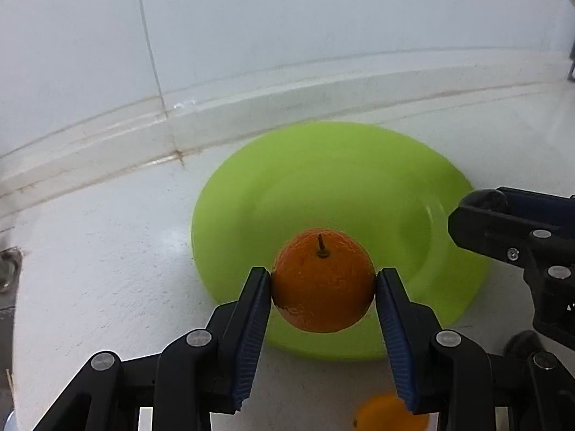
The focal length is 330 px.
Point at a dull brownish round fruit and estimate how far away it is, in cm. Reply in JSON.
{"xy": [322, 272], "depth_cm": 10.6}
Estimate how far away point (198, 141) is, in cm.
30.7
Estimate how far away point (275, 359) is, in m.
0.176
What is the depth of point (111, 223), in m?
0.244
